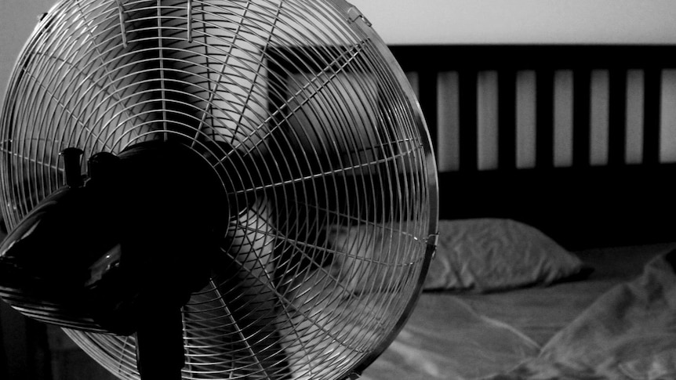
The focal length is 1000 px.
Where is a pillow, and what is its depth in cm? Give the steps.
Location: (496, 256)
Endpoints: (437, 256), (581, 262)
Apparent size = sqrt((581 - 437)^2 + (262 - 256)^2) = 144 px
Physical size: about 37.2 cm
Distance = focal length * physical size / apparent size = 1000 * 37.2 / 144 = 258.3 cm
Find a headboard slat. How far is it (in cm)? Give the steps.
Location: (652, 115)
Endpoints: (650, 164), (652, 69)
Apparent size = sqrt((652 - 650)^2 + (164 - 69)^2) = 95 px
Physical size: about 28.4 cm
Distance = focal length * physical size / apparent size = 1000 * 28.4 / 95 = 298.9 cm
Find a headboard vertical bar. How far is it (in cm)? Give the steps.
Location: (507, 119)
Endpoints: (507, 70), (507, 168)
Apparent size = 168 - 70 = 98 px
Physical size: about 28.7 cm
Distance = focal length * physical size / apparent size = 1000 * 28.7 / 98 = 292.9 cm
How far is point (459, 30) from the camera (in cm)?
294.6
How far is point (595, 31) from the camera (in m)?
3.024
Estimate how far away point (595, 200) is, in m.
3.007
